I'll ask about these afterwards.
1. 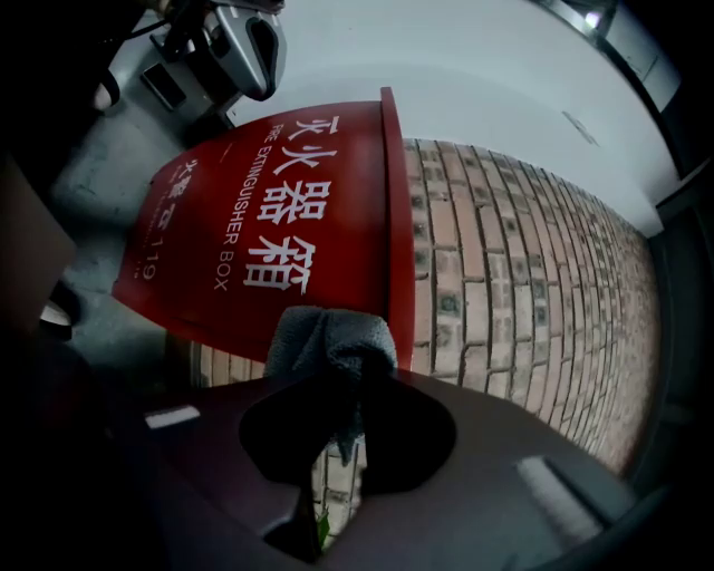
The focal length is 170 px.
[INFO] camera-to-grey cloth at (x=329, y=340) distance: 0.106 m
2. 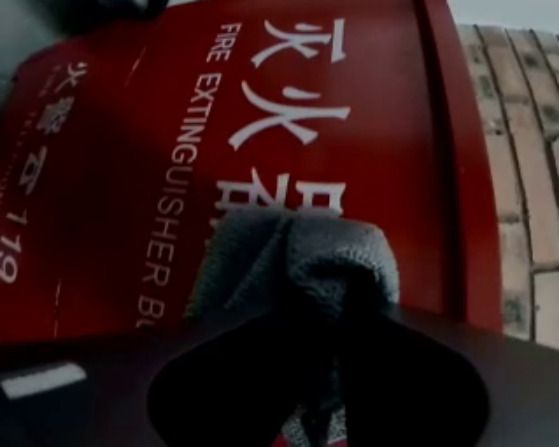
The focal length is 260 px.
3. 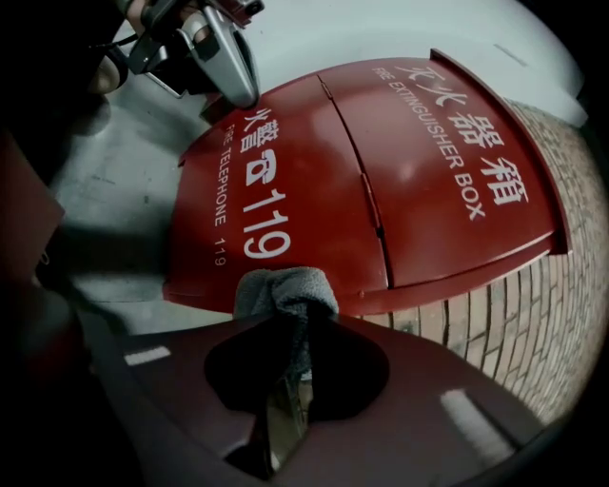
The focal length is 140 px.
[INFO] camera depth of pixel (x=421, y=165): 0.090 m
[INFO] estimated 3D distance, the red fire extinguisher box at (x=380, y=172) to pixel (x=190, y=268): 0.247 m
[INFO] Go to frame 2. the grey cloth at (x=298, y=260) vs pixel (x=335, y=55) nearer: the grey cloth at (x=298, y=260)
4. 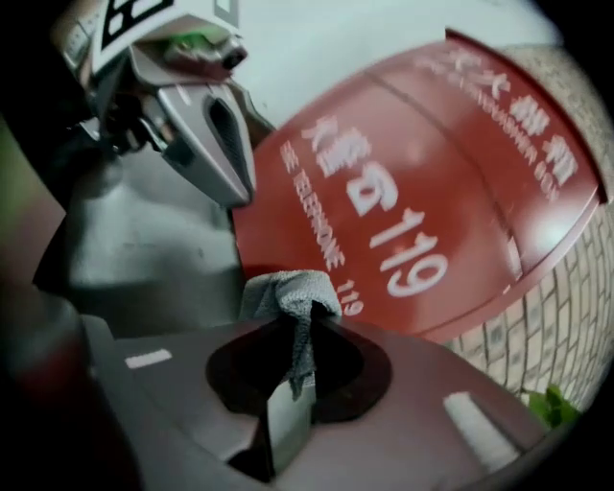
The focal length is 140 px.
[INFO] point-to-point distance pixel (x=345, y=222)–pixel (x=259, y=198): 0.138 m
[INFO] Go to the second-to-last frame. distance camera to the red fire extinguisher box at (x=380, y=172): 0.102 m
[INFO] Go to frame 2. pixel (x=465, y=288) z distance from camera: 0.089 m
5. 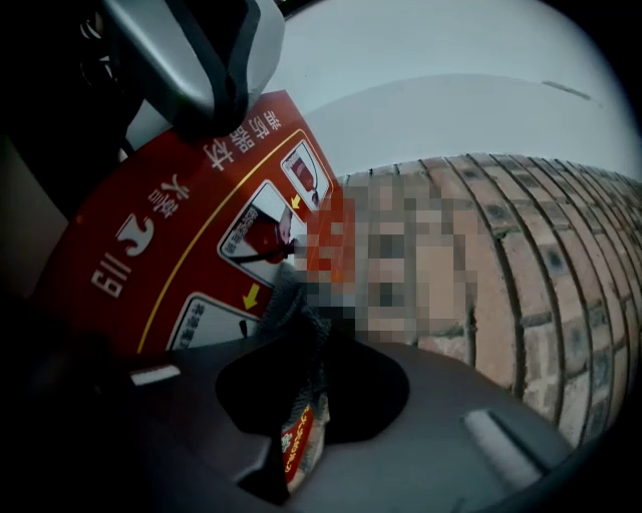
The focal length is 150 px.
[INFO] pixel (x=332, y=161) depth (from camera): 0.358 m
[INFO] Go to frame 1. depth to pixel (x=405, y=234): 0.108 m
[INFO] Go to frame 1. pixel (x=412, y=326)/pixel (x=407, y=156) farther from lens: pixel (x=407, y=156)
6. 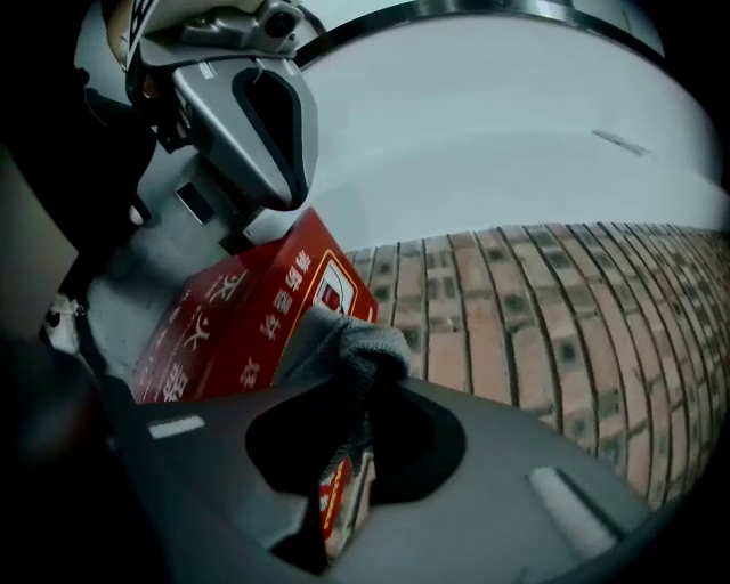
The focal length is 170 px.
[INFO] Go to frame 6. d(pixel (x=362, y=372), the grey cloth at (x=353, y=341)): 0.019 m
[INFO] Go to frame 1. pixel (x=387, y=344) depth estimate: 0.100 m
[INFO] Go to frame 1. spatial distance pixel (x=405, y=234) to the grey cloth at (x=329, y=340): 0.086 m
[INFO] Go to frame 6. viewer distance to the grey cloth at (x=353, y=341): 0.103 m
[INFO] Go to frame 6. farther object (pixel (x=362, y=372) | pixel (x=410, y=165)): pixel (x=410, y=165)
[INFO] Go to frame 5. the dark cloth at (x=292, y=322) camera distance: 0.101 m
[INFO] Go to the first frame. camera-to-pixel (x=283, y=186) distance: 0.142 m
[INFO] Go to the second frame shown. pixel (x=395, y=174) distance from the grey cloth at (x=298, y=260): 0.058 m
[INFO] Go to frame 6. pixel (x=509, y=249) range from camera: 0.277 m
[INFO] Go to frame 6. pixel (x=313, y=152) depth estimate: 0.095 m
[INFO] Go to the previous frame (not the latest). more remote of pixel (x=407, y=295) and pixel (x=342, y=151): pixel (x=342, y=151)
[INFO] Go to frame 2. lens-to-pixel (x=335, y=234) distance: 0.106 m
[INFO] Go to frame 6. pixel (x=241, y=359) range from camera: 0.093 m
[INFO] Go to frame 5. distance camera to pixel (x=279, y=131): 0.104 m
